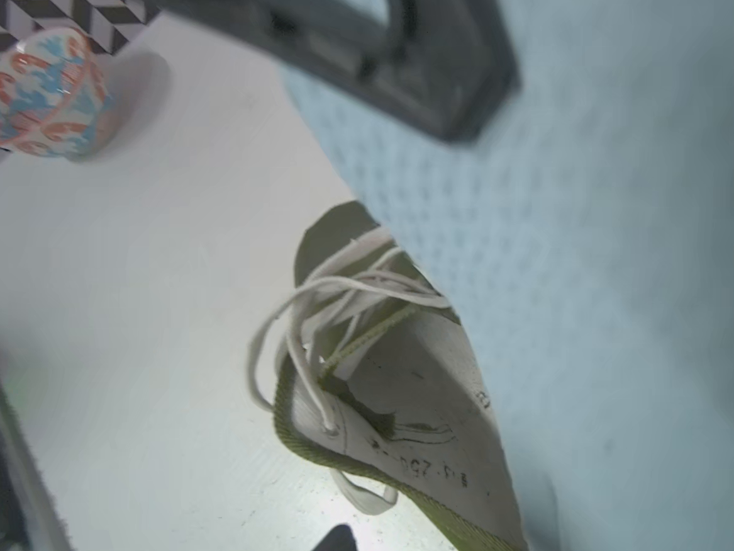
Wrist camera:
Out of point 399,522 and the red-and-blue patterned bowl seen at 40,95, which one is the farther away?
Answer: red-and-blue patterned bowl seen at 40,95
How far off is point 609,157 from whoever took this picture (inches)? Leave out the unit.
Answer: 1.8
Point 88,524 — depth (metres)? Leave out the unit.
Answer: 0.308
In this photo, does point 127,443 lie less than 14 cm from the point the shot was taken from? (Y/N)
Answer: N
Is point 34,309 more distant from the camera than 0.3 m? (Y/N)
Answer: Y
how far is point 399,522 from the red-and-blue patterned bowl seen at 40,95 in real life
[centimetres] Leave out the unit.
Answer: 50.4
